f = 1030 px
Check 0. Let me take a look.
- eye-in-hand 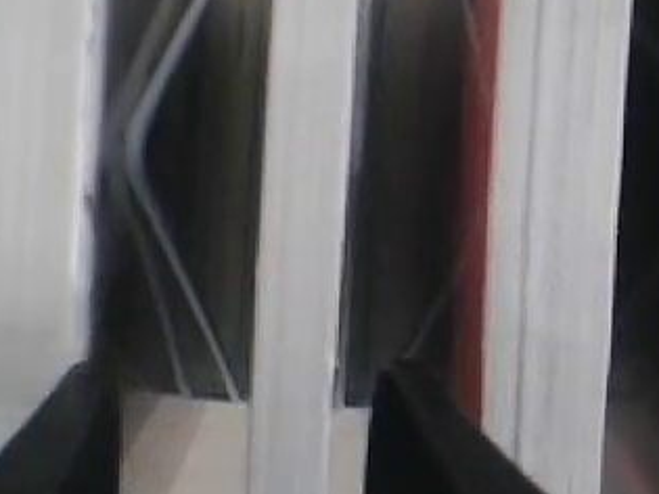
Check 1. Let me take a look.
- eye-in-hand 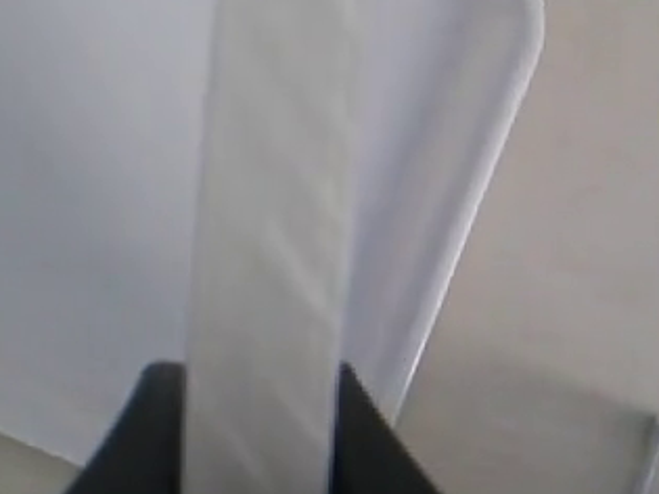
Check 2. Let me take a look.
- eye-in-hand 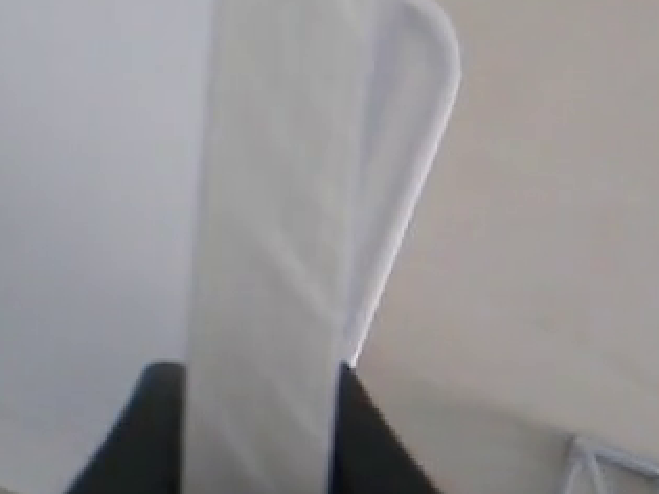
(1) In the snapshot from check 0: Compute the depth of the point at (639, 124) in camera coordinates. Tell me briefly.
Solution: 174 mm from the camera.
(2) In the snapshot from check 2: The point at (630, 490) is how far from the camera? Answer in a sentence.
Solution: The camera is 343 mm from the point at (630, 490).
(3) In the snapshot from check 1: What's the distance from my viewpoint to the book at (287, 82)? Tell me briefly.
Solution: About 72 mm.
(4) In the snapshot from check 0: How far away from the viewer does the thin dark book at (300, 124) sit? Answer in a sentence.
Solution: I'd say 137 mm.
